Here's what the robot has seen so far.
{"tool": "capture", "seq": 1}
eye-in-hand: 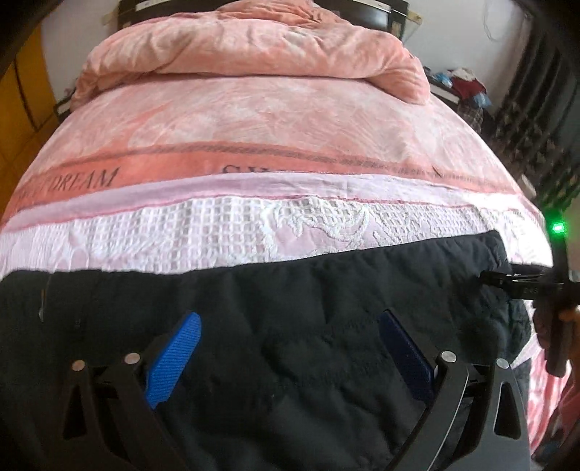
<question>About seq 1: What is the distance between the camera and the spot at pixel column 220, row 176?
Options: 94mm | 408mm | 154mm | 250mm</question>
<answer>250mm</answer>
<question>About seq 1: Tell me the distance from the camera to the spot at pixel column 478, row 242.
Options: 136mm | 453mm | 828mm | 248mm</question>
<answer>248mm</answer>
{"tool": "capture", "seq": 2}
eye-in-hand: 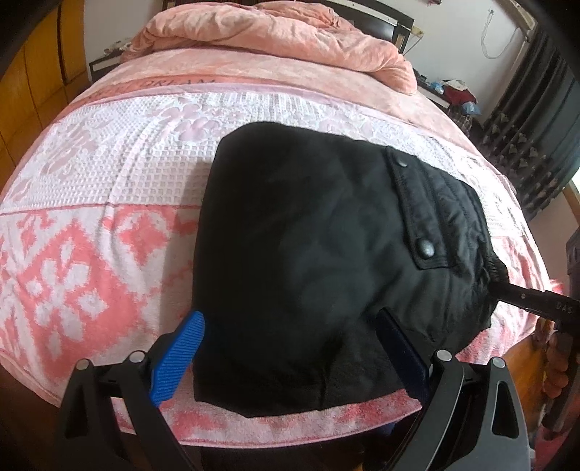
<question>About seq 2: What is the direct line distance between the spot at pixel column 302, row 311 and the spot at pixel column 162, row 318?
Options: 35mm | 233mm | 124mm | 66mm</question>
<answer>124mm</answer>
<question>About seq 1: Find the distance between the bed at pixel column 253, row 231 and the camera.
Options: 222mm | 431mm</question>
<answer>222mm</answer>
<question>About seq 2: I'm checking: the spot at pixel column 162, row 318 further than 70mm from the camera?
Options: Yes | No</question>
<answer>Yes</answer>
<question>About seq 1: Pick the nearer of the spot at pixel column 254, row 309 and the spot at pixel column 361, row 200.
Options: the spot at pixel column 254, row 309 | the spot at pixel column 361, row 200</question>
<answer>the spot at pixel column 254, row 309</answer>
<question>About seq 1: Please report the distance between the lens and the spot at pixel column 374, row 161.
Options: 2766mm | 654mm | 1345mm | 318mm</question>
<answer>318mm</answer>
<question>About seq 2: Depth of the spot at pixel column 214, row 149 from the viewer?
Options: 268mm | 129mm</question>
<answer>268mm</answer>
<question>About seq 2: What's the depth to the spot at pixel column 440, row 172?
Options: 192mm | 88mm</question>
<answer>192mm</answer>
